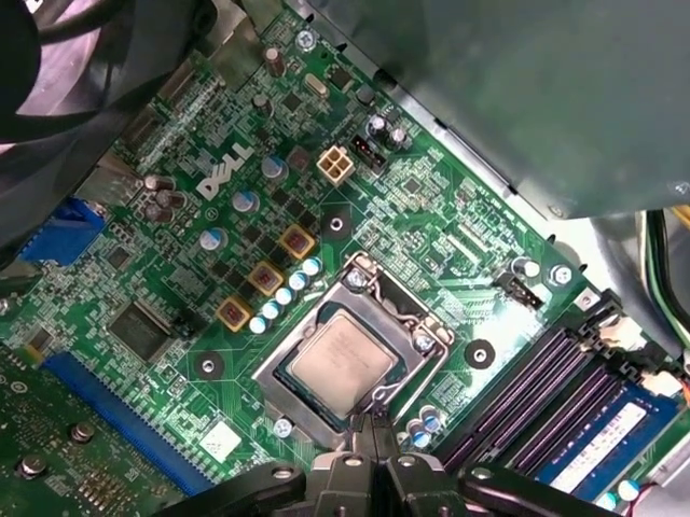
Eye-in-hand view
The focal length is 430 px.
the surface at [361, 18] or the surface at [318, 469] farther away: The surface at [361, 18]
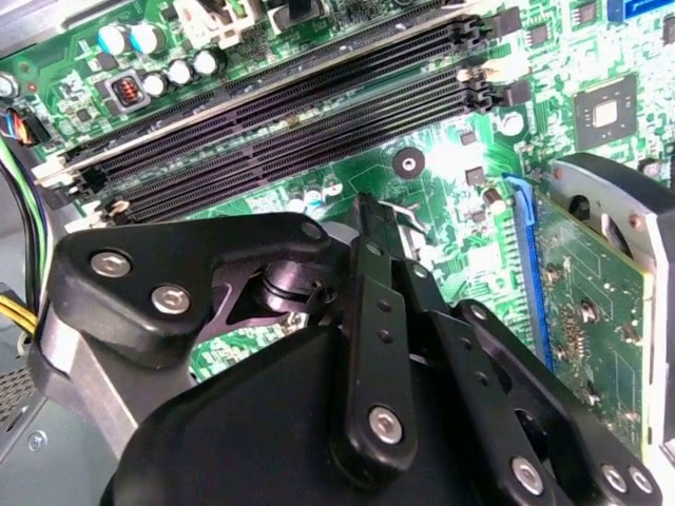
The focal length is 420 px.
the surface at [166, 225] or the surface at [570, 216] farther away: The surface at [570, 216]
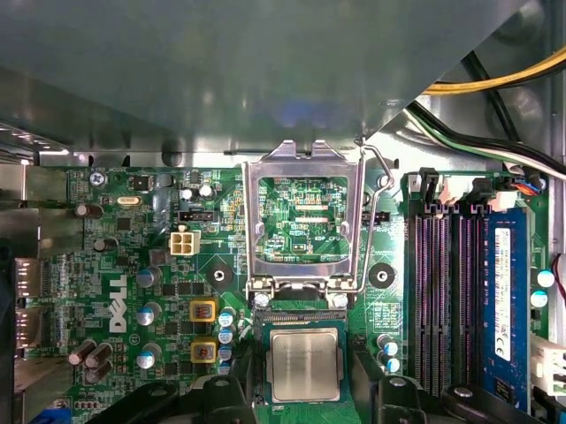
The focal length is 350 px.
the surface at [250, 15] or the surface at [214, 297] farther away: The surface at [214, 297]
